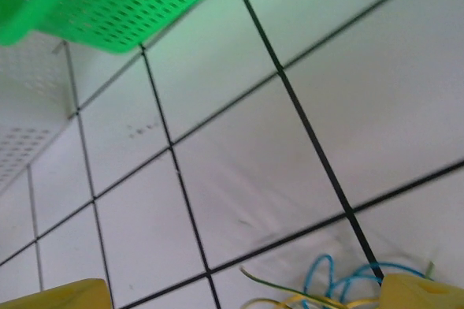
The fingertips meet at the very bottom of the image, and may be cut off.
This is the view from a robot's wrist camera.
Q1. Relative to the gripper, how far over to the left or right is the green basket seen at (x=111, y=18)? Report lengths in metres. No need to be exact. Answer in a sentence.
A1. Laterally, the green basket seen at (x=111, y=18) lies away from the gripper tips by 0.09 m left.

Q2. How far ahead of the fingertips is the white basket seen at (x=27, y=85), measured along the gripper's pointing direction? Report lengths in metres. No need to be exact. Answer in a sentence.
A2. Along where the gripper points, the separation between its tips and the white basket seen at (x=27, y=85) is 0.21 m.

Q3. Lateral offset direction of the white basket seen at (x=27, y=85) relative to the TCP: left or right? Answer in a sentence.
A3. To center on the white basket seen at (x=27, y=85), the arm must translate left.

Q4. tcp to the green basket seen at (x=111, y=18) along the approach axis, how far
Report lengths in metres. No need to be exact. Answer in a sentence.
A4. Projected onto the approach axis, the distance from the fingertips to the green basket seen at (x=111, y=18) comes to 0.19 m.

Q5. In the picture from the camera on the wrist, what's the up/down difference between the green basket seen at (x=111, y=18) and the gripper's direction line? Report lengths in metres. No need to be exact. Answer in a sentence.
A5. The end-effector-frame vertical offset from the gripper line to the green basket seen at (x=111, y=18) comes out to 0.08 m up.

